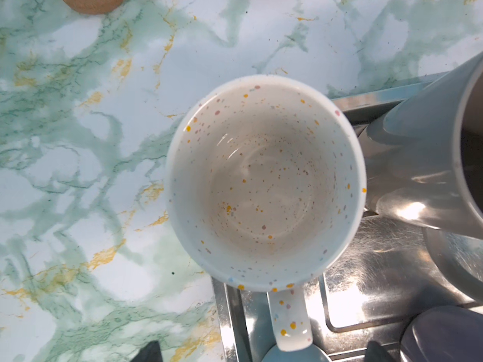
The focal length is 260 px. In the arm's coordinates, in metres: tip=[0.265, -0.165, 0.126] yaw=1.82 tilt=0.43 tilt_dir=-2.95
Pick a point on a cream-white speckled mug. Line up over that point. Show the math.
Cream-white speckled mug: pixel (265, 180)
Where the gripper would land: (254, 266)
Gap right in the picture ≈ 0.009 m
Gap up in the picture ≈ 0.066 m
Picture right, in the arm's axes = (cos(yaw), sin(yaw)) = (cos(1.82), sin(1.82)) = (-0.247, 0.969)
Picture up, in the arm's axes = (-sin(yaw), cos(yaw)) = (-0.969, -0.247)
Move = gap right × picture right + gap up × picture up = 0.009 × (-0.247, 0.969) + 0.066 × (-0.969, -0.247) = (-0.066, -0.008) m
Target = tip + move = (0.265, -0.165) + (-0.066, -0.008) = (0.199, -0.173) m
Length of the move = √((-0.066)² + (-0.008)²) = 0.066 m
Lined up already (within 0.02 m)? 0.066 ≥ 0.02, so no
